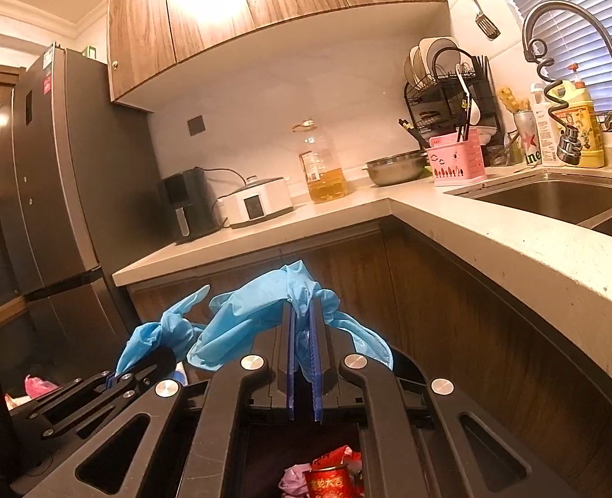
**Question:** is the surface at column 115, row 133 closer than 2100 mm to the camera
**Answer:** Yes.

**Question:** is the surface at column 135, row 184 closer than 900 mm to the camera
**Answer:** No.

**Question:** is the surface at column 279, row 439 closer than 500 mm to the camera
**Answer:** Yes.

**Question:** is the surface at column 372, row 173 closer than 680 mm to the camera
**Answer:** No.

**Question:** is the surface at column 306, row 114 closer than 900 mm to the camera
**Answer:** No.

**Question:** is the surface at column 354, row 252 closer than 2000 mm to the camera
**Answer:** Yes.

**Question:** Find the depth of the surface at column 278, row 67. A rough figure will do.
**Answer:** 1160 mm.

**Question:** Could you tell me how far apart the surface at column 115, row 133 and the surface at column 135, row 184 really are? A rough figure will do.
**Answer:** 265 mm.

